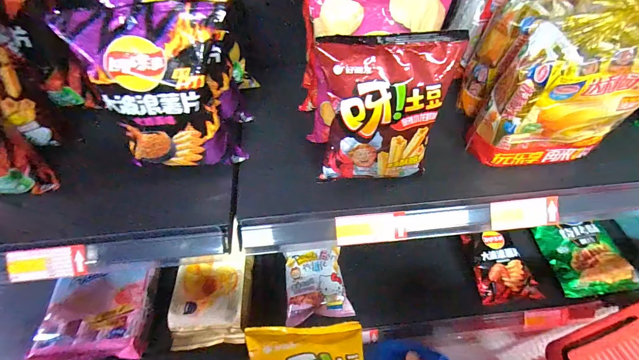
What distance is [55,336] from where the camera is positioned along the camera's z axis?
53.5 centimetres

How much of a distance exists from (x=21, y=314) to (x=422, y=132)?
3.086ft

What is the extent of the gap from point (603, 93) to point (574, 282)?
464 millimetres

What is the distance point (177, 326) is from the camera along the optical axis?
55.5 cm

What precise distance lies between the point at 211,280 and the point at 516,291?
59.2 cm

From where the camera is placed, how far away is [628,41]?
1.054ft

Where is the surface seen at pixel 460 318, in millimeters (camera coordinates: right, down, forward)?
(304, 299, 668)

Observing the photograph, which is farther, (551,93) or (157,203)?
(157,203)

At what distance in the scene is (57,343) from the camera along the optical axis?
530 mm

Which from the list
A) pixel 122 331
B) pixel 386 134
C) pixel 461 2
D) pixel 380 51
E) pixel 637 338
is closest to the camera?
pixel 380 51

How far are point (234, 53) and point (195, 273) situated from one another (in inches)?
16.15

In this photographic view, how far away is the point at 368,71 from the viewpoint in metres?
0.31

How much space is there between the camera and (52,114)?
0.46m

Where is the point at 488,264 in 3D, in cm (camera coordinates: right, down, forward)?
(34.5, 17.2, 63.3)

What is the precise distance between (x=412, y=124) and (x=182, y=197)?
44.6 cm

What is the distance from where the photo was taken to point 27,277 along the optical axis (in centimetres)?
37.1

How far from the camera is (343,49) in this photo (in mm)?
311

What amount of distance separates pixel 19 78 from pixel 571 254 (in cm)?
100.0

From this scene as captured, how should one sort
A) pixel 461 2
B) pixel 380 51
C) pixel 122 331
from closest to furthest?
pixel 380 51 < pixel 461 2 < pixel 122 331

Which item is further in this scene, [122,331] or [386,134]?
[122,331]

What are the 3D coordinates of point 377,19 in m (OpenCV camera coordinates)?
(0.065, -0.179, 0.349)

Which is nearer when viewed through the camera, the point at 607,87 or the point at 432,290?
the point at 607,87

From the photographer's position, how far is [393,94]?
32.1 centimetres
